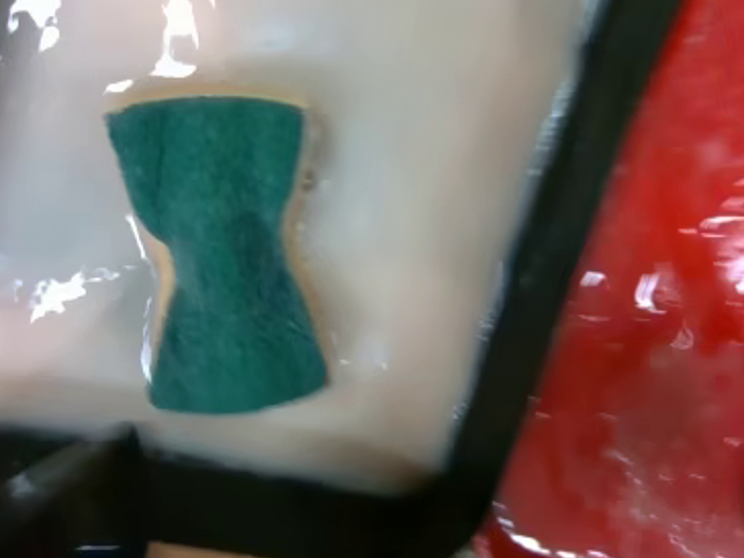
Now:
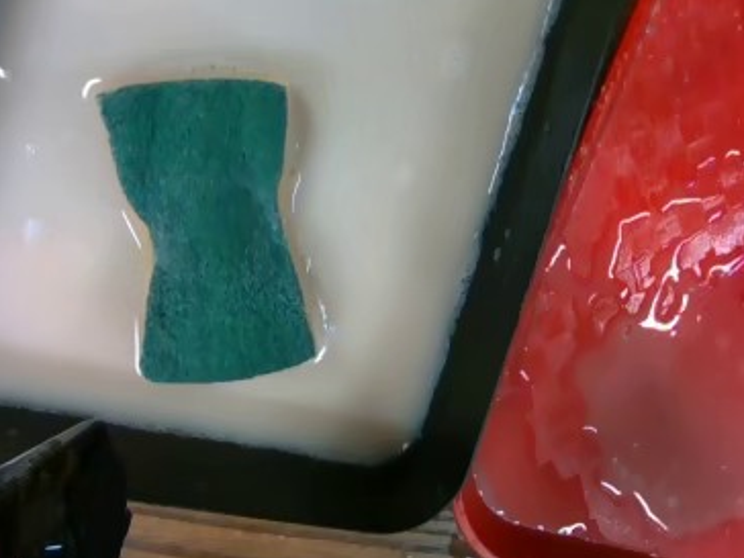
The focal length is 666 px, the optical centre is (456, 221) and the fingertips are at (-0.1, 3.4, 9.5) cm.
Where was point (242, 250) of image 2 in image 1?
[252, 278]
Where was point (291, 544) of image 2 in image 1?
out of view
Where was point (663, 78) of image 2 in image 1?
[706, 91]
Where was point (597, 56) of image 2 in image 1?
[638, 71]
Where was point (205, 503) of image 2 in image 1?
[212, 543]
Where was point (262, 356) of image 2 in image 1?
[272, 387]
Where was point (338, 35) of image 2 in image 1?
[359, 46]
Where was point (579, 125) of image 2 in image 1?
[615, 145]
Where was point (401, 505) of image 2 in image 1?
[421, 543]
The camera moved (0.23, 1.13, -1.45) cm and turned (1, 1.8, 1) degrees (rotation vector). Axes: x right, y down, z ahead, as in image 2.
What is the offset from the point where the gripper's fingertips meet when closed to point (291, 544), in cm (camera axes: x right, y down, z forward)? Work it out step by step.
In image 1: out of view, so can't triangulate
Depth by eye ≈ 24.8 cm
Right of the camera = (x - centre x) × depth / focal length = (291 - 456) × 24.8 / 666 = -6.1 cm
Down from the camera = (y - centre y) × depth / focal length = (544 - 221) × 24.8 / 666 = 12.0 cm
Offset = (right, down, depth) - fingertips = (-6.1, 12.0, 24.8) - (-0.1, 3.4, 9.5) = (-6.0, 8.6, 15.3) cm
Would the fingertips close on that exact spot? no
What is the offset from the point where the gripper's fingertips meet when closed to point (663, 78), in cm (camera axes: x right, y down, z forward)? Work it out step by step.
In image 1: (706, 91)
Lens distortion: small
Without the rotation = (706, 91) rotated by (-1, -1.8, -1) degrees = (679, 100)
Parallax in y = 100 - 78 = 22 px
Pixels from centre = 100 - 221 = -121 px
Depth = (focal length × move down - pixels from centre × move ahead) / parallax = (666 × 1.13 - (-121) × (-1.45)) / 22 = (752.58 - 175.45) / 22 = 577.13 / 22 = 26.2 cm
Right of the camera = (x - centre x) × depth / focal length = (663 - 456) × 26.2 / 666 = 8.1 cm
Down from the camera = (y - centre y) × depth / focal length = (78 - 221) × 26.2 / 666 = -5.6 cm
Offset = (right, down, depth) - fingertips = (8.1, -5.6, 26.2) - (-0.1, 3.4, 9.5) = (8.2, -9.0, 16.7) cm
Would the fingertips close on that exact spot? no
